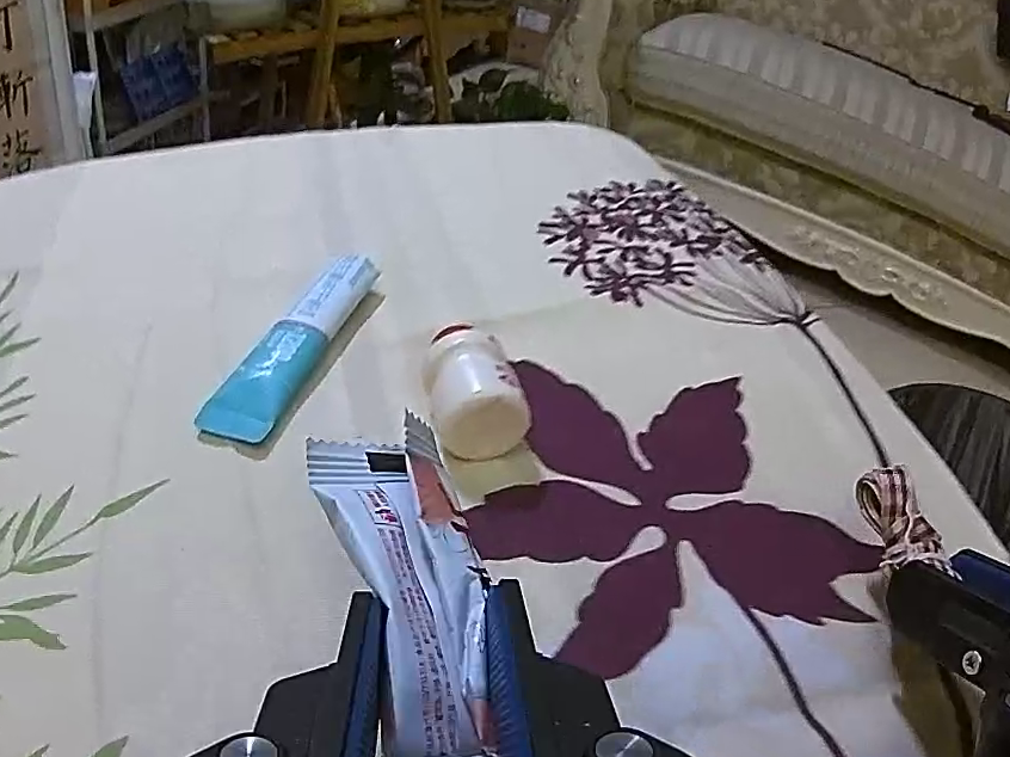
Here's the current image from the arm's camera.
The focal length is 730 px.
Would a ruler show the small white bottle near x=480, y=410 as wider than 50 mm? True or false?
False
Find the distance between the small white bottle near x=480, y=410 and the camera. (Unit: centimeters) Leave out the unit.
19.7
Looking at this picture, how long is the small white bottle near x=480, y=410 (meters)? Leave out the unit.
0.041
